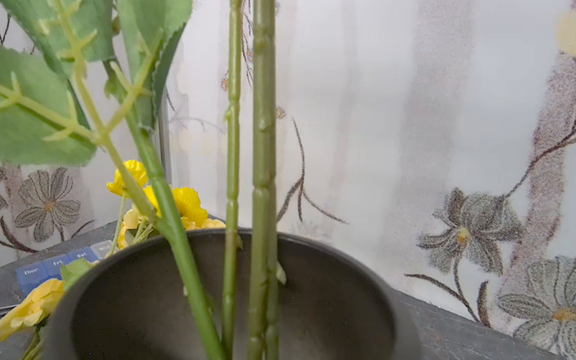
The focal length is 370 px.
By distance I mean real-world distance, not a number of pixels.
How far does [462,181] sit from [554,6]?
16.0 centimetres

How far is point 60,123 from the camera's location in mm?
86

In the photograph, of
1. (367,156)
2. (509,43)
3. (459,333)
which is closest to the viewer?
(509,43)

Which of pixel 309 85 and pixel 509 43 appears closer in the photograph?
pixel 509 43

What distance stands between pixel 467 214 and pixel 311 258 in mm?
388

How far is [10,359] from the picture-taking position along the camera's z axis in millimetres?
308

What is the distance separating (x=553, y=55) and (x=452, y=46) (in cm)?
8.2

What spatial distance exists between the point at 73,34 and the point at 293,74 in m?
0.439

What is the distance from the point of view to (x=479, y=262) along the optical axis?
0.441 metres

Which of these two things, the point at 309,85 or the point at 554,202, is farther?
the point at 309,85

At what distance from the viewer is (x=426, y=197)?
45.5 centimetres

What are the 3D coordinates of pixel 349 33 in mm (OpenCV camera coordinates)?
(67, -158, 467)

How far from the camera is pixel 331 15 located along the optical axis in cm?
47.2

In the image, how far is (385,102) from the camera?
46.3 cm

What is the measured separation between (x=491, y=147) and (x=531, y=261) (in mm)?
114

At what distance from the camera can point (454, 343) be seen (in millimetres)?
413

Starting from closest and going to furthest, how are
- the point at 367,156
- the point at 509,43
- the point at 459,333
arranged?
1. the point at 509,43
2. the point at 459,333
3. the point at 367,156

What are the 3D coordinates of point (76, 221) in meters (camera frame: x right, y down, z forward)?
(-0.349, 0.063, 0.562)

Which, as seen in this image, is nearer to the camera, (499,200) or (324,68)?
(499,200)

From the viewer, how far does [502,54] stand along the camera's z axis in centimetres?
40.5

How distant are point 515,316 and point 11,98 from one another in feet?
1.601

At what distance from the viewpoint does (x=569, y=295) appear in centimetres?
40.7

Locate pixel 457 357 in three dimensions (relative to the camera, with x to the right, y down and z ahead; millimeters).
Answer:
(164, 166, 394)
